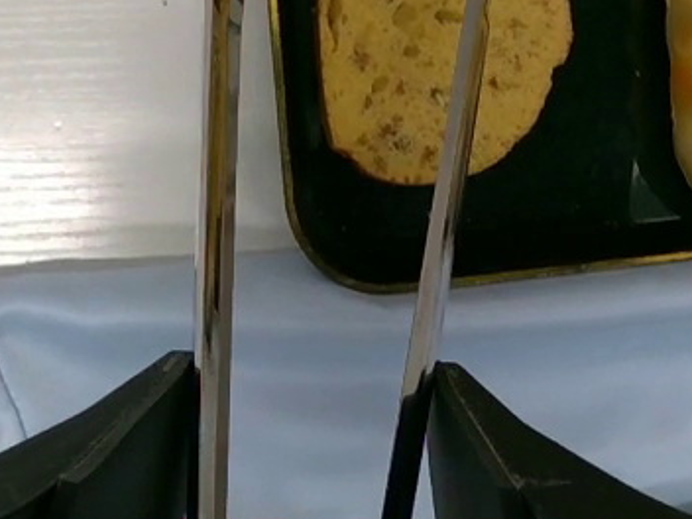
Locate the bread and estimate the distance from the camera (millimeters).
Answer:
(400, 6), 219 millimeters

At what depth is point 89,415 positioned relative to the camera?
0.356 feet

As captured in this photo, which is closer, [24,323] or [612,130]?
[24,323]

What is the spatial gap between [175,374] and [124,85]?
0.128 metres

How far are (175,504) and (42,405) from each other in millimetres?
109

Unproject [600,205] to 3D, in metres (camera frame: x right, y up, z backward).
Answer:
(0.087, 0.018, -0.265)

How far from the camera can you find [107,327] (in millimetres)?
218

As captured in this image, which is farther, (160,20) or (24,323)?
(160,20)

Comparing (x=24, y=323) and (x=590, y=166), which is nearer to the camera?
(x=24, y=323)

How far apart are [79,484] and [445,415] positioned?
0.057 m

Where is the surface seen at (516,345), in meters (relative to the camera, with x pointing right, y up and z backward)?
(0.056, -0.028, -0.252)

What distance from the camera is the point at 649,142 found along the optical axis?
0.872 ft

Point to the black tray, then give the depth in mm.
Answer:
(596, 183), 264 mm

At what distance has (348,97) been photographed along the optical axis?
22.1cm

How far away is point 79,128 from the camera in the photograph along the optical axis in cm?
23.1

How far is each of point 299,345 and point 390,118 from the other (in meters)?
0.072

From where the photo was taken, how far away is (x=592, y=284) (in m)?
0.246

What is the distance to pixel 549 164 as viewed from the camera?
10.25 inches

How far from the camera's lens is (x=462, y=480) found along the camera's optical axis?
101mm
